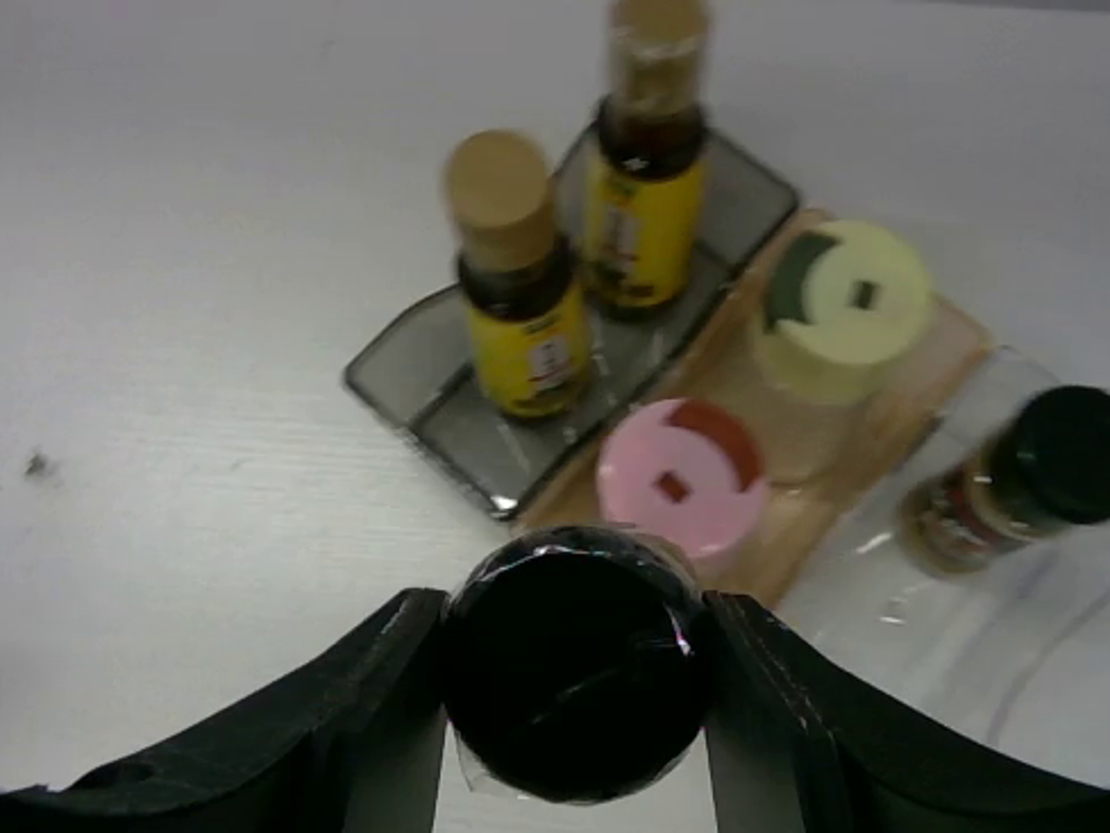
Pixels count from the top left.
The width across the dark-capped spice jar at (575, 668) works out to 0.039 metres.
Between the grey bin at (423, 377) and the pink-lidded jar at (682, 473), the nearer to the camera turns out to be the pink-lidded jar.
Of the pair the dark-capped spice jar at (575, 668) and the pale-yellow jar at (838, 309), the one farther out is the pale-yellow jar.
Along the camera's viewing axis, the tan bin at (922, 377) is 0.311 metres out.
